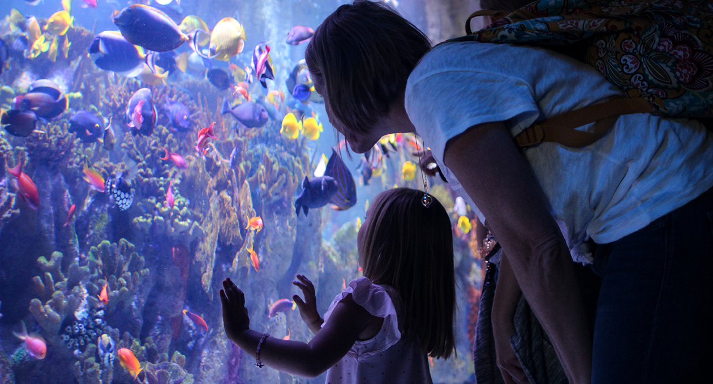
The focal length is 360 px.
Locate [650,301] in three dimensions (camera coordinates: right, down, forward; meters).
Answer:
(0.52, 0.19, 0.64)

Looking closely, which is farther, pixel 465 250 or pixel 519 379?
pixel 465 250

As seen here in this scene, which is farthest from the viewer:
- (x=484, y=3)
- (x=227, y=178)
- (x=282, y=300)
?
(x=227, y=178)

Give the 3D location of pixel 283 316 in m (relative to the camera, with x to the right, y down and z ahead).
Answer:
(-1.39, 2.38, 6.92)

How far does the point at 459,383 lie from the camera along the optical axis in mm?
5867

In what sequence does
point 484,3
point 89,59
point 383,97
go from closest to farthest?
point 383,97 < point 484,3 < point 89,59

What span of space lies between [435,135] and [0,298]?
615cm

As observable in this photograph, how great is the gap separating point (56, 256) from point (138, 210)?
3.76 ft

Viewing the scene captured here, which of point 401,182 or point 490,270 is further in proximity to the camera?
point 401,182

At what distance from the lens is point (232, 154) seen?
6.46 meters

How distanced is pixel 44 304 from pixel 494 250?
18.3 ft

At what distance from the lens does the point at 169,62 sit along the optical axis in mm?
6512

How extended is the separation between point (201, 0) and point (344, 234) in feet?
32.5

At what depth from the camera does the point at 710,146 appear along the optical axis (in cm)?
72

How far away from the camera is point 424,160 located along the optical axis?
151cm

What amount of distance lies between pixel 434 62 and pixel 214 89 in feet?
32.6

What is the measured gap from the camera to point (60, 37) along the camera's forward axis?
7375 millimetres

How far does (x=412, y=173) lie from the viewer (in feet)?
21.4

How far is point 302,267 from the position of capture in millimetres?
8078

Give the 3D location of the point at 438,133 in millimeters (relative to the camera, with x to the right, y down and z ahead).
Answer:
(161, -114, 710)

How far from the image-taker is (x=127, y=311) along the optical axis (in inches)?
200

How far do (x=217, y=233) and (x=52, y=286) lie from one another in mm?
2178

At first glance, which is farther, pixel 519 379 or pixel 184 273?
pixel 184 273
